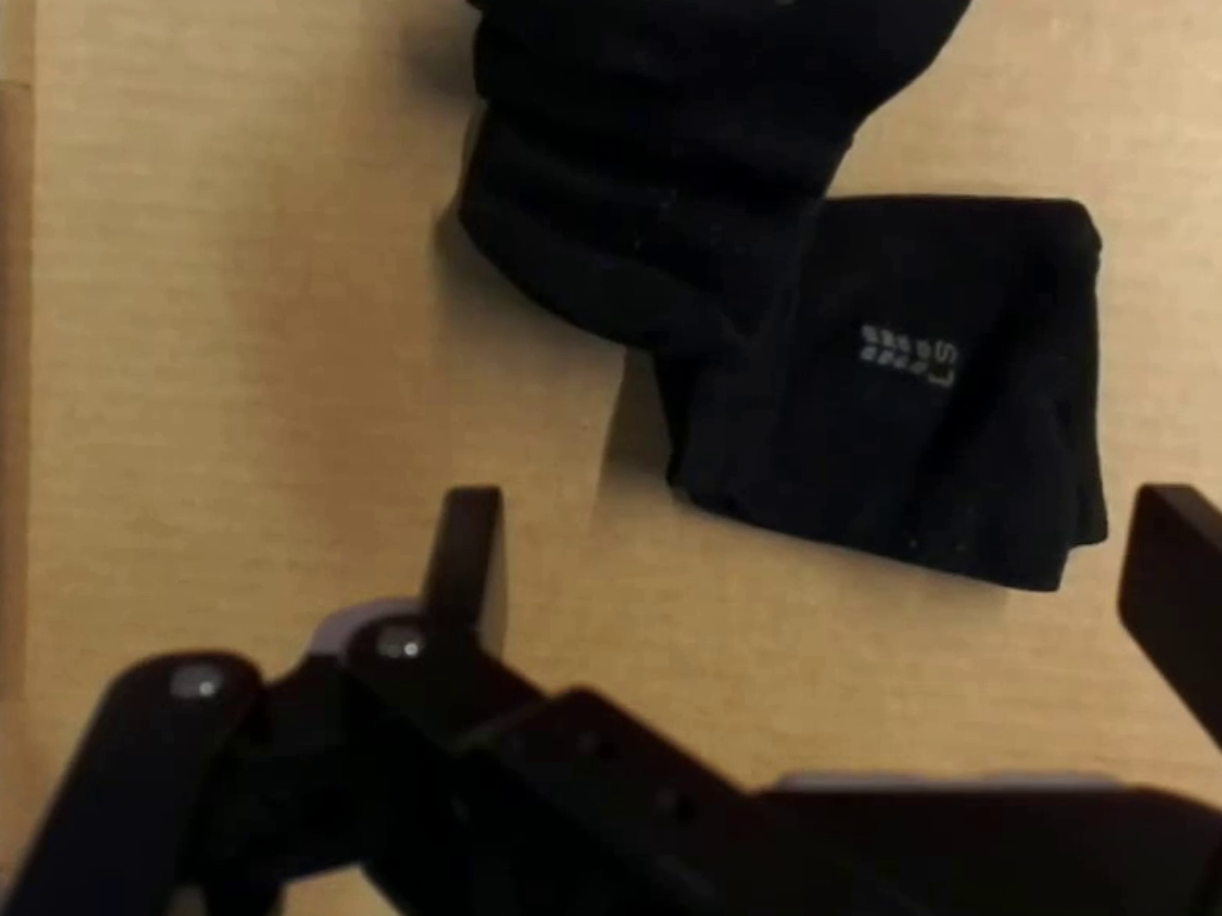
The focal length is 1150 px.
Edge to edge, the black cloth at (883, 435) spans 9.9cm.
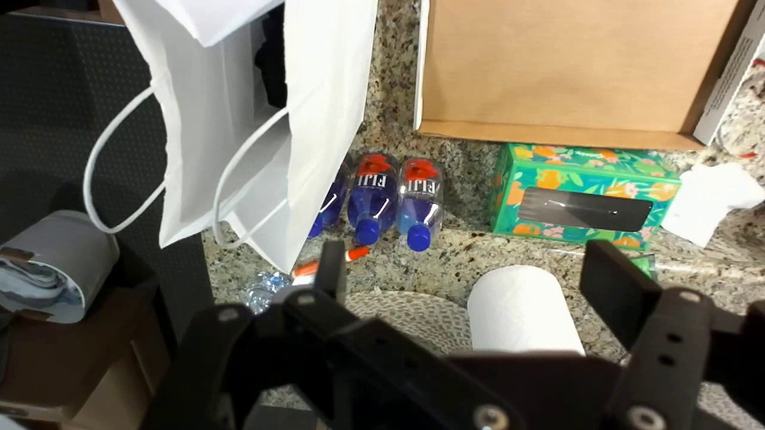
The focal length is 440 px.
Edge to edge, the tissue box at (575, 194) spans 13.6cm.
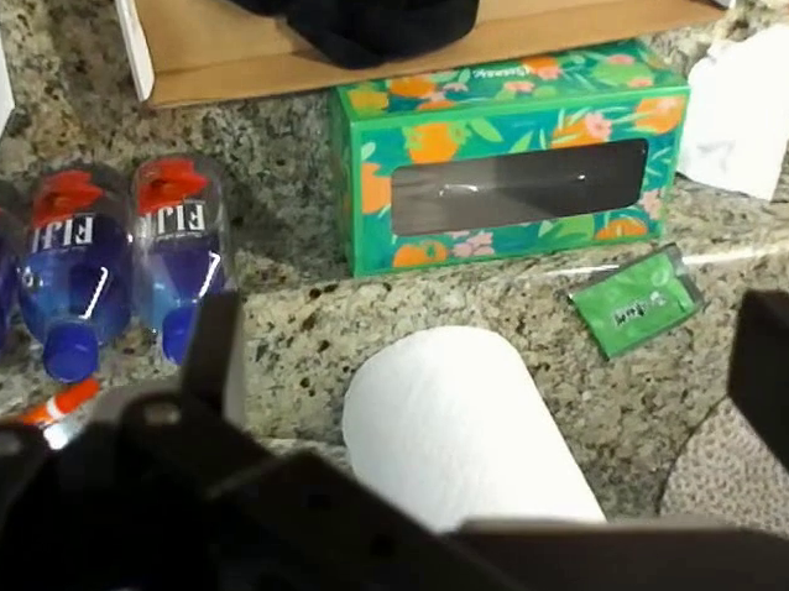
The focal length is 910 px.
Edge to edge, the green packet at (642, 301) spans 7.8cm.
